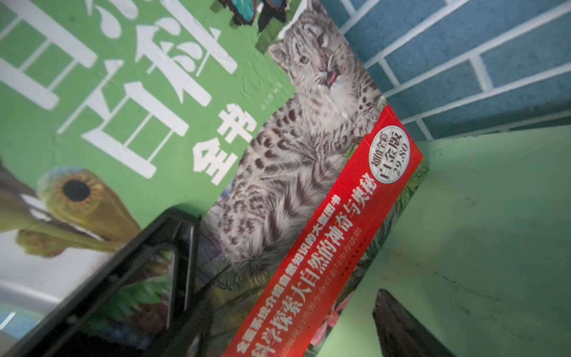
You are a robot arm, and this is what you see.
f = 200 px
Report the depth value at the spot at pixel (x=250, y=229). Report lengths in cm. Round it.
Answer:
Maybe 10 centimetres.
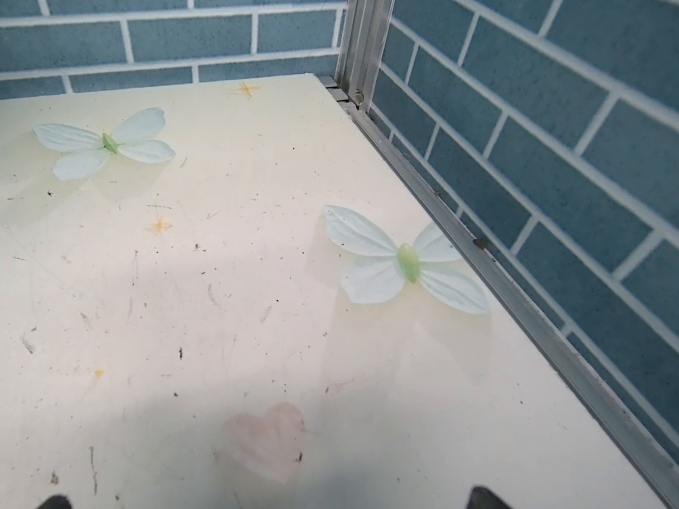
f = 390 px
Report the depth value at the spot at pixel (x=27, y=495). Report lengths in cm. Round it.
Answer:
Maybe 13 centimetres.
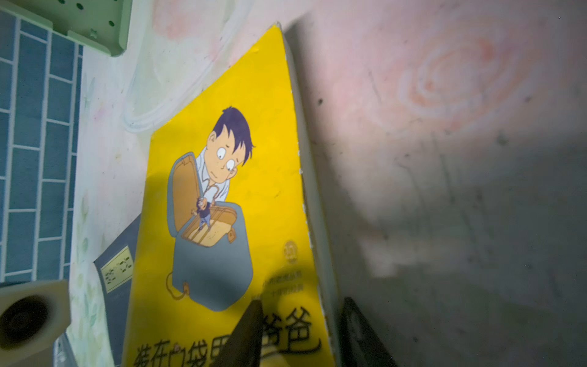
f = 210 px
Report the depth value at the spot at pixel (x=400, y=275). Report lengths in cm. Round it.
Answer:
Maybe 9 centimetres.
